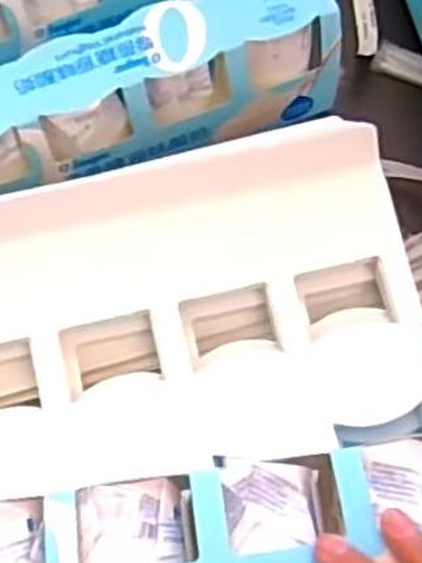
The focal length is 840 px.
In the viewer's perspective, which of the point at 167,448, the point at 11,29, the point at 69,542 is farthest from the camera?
the point at 11,29

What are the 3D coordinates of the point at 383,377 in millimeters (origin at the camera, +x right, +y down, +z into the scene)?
(92, 51, 446)

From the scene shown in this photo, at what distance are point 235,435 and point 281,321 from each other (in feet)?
0.218

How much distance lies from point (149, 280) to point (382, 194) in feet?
0.463

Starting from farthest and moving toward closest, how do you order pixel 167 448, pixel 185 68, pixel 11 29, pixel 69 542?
1. pixel 11 29
2. pixel 185 68
3. pixel 167 448
4. pixel 69 542

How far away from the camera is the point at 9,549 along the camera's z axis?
37.0cm

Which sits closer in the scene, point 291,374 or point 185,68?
point 291,374

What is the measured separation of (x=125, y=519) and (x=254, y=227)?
0.166m

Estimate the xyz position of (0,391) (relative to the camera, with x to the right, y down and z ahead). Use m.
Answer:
(-0.112, 0.059, 0.458)

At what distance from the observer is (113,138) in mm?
510

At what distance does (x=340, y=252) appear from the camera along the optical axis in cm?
45.7

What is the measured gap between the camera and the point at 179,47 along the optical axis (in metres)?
0.494

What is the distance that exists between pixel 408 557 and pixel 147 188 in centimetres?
22.3

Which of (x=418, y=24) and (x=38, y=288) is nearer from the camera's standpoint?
(x=38, y=288)

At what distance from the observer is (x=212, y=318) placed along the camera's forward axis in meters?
0.469

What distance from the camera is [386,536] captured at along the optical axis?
36.0 cm

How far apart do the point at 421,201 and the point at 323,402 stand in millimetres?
183

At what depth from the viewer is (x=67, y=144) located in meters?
0.496

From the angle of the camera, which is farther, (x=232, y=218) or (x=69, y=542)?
(x=232, y=218)

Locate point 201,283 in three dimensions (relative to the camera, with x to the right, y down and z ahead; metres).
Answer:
(-0.005, 0.001, 0.455)

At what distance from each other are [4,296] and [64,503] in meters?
0.123

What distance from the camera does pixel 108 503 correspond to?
377 millimetres

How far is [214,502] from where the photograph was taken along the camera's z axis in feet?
1.232
